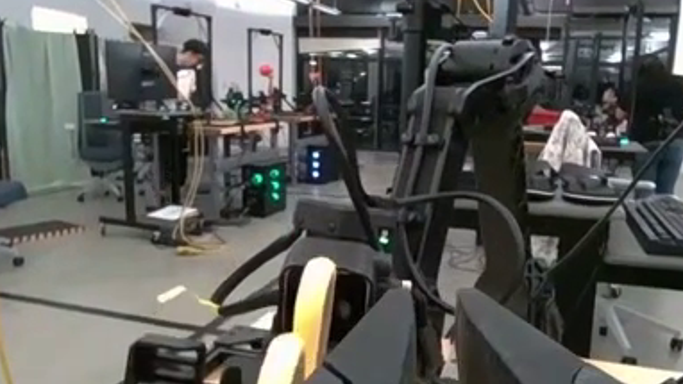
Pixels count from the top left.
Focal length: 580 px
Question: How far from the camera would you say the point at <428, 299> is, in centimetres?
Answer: Around 43.0 centimetres.

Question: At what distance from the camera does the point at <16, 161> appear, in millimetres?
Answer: Around 5281 millimetres.

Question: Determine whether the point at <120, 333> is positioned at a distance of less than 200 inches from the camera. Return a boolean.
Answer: True

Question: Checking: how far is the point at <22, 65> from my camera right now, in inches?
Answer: Around 209.2 inches.

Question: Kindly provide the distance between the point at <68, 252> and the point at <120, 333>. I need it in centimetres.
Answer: Around 153.7 centimetres.

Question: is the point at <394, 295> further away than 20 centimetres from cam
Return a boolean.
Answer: False

